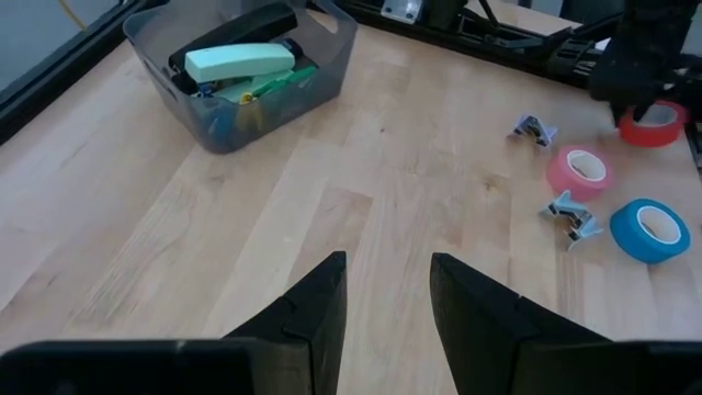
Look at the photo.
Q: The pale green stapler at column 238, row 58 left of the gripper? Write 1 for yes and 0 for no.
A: 1
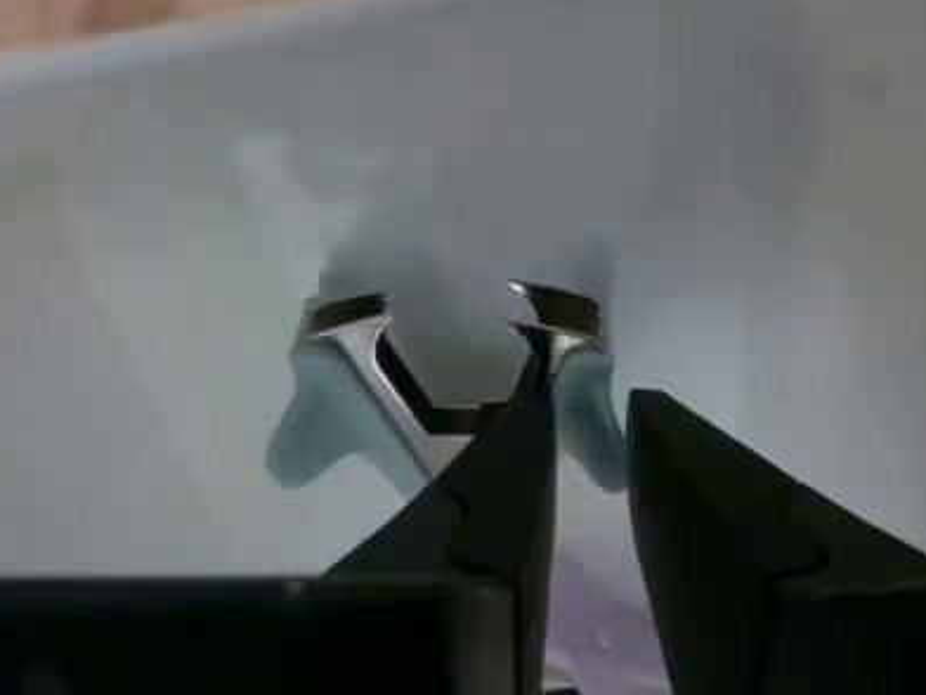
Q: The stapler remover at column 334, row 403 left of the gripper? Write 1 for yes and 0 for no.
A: 1
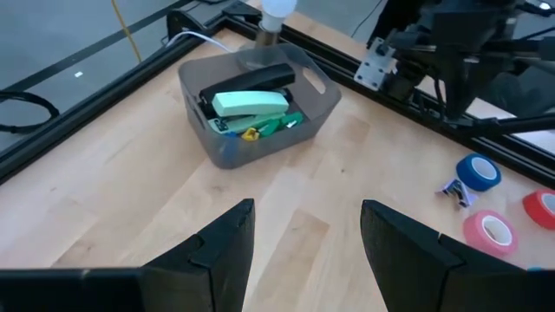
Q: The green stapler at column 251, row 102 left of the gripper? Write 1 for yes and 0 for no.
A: 1
